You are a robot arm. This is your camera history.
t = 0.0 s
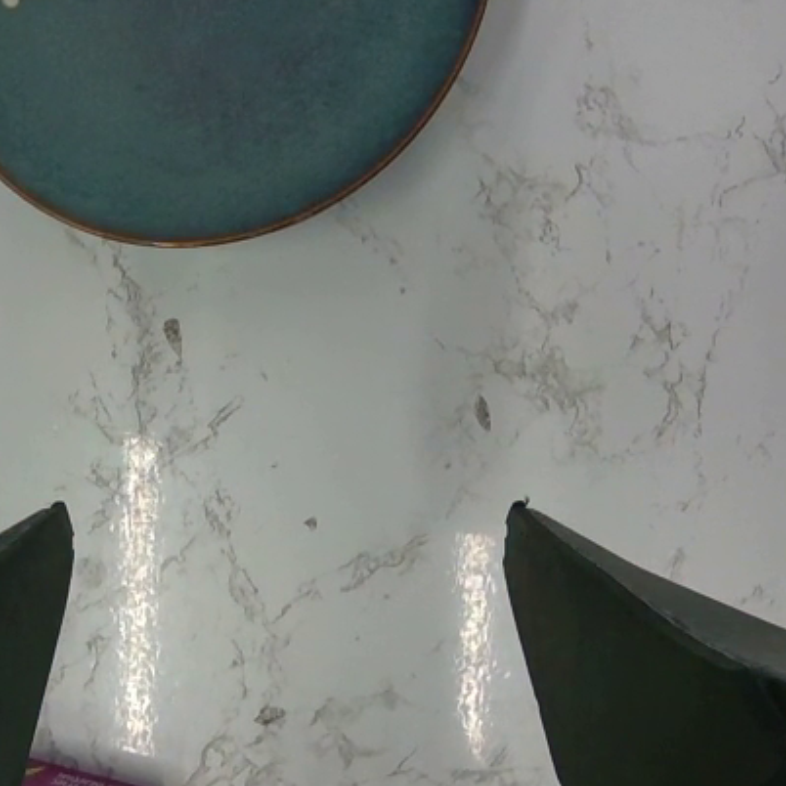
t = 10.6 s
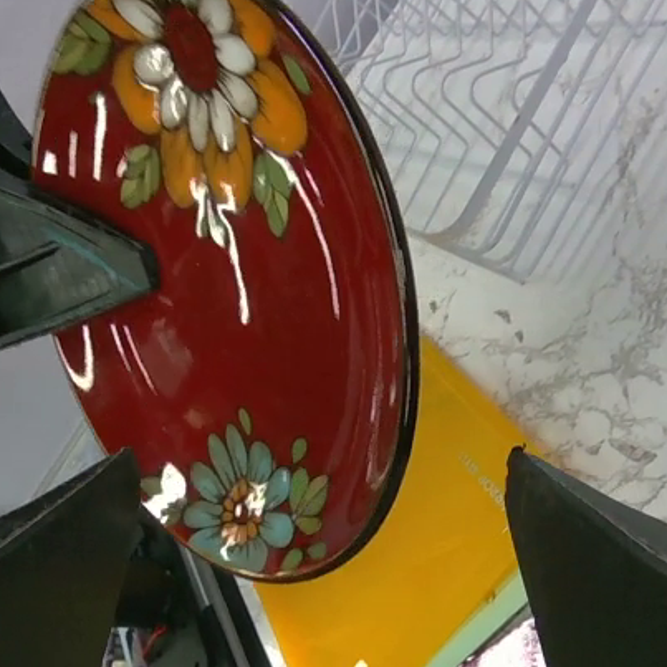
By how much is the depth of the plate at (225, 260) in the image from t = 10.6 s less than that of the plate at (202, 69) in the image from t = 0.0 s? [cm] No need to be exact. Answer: 12 cm
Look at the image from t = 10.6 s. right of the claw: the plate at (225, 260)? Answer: No
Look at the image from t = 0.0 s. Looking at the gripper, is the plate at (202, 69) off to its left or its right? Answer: Left
